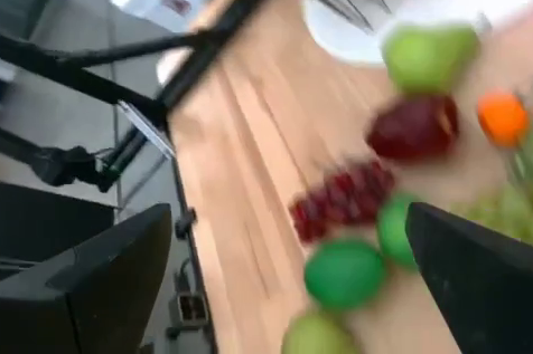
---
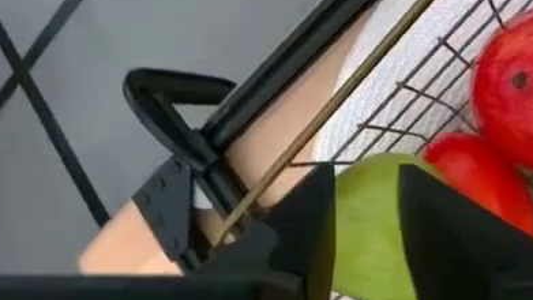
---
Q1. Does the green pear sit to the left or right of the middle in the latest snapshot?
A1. right

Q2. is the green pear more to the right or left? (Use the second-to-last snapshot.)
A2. right

